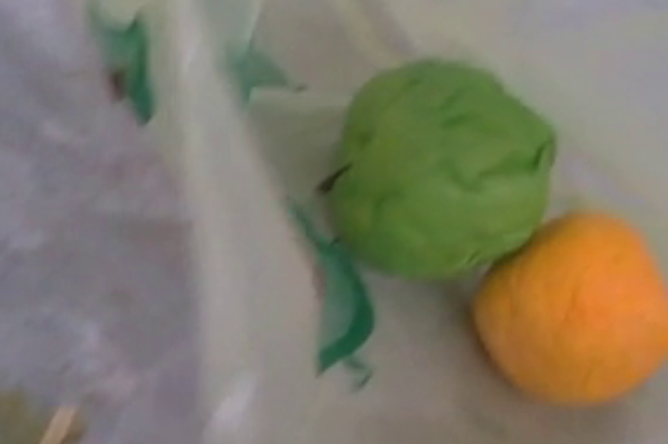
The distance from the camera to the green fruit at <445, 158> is 27.8cm.
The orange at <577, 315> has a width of 6.2cm.
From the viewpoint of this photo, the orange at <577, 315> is 28.9cm away.
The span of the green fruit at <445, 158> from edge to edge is 6.6cm.
